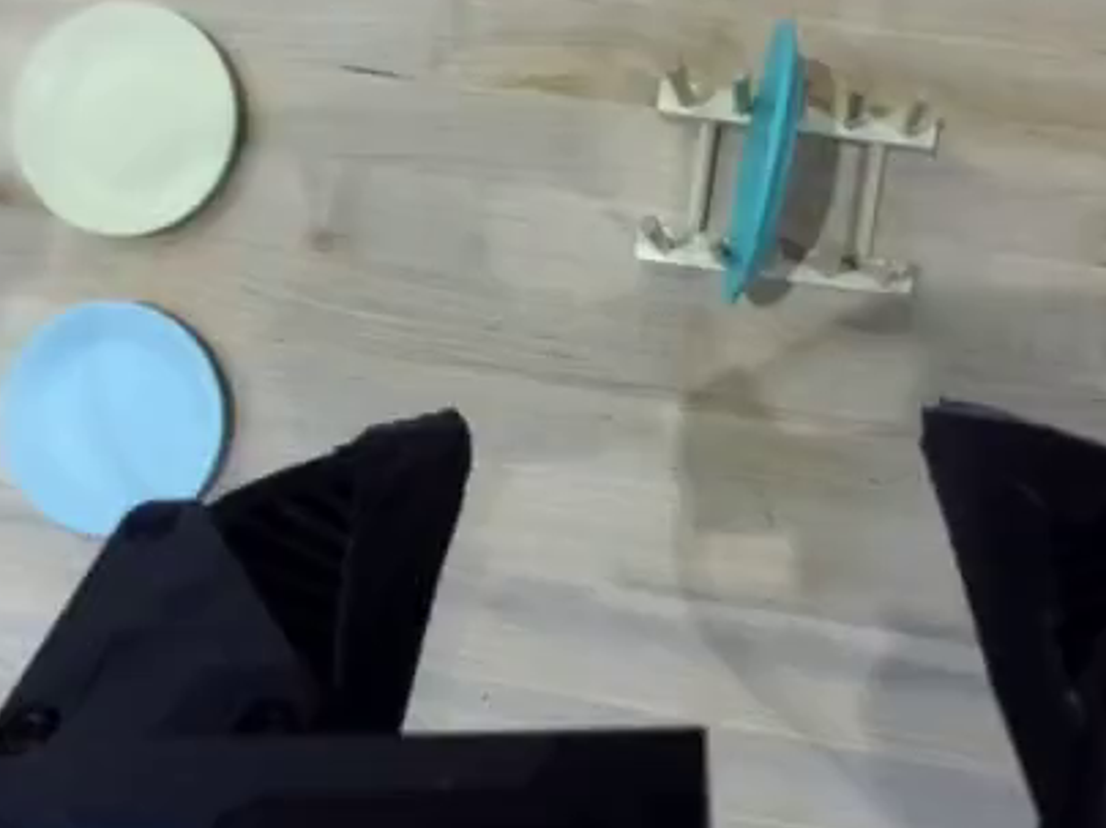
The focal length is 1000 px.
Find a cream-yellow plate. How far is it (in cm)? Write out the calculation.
Position in the image: (126, 105)
Opposite edges: (125, 4), (125, 233)
Size in the image = 233 − 4 = 229 px
True size ≈ 11.4 cm
Distance = focal length × true size / size in the image = 1000 × 11.4 / 229 = 49.8 cm
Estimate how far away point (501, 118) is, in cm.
47.8
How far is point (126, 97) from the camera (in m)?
0.494
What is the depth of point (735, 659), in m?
0.466
